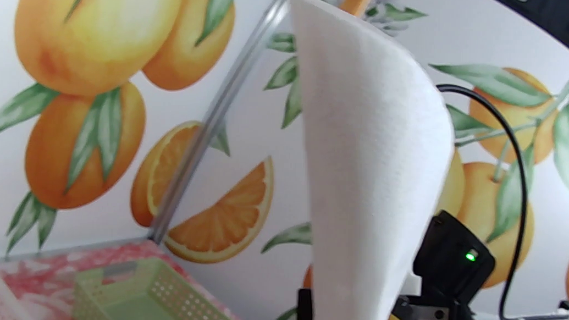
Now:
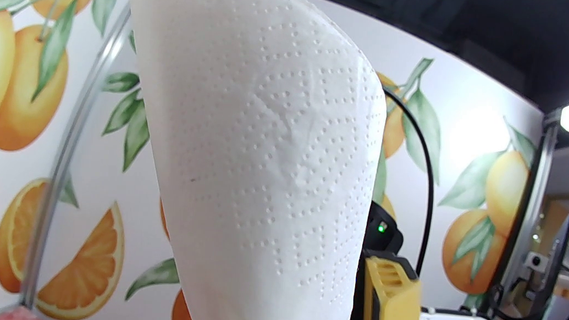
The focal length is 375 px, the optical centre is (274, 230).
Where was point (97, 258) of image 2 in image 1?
[240, 207]
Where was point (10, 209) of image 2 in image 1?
[158, 145]
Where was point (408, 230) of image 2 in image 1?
[542, 239]
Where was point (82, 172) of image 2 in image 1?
[238, 123]
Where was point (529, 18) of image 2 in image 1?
out of view
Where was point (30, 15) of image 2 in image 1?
out of view
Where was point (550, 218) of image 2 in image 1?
out of view
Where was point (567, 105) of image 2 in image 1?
out of view
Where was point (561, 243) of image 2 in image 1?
out of view
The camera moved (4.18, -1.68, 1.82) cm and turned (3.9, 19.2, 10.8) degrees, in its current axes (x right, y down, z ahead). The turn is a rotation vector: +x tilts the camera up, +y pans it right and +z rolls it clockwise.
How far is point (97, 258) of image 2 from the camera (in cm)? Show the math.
In image 1: (240, 207)
Lens distortion: too large to triangulate
Estimated depth ~ 76.6 cm
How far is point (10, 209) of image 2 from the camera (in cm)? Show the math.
In image 1: (158, 145)
Lens distortion: too large to triangulate
Estimated depth ~ 62.8 cm
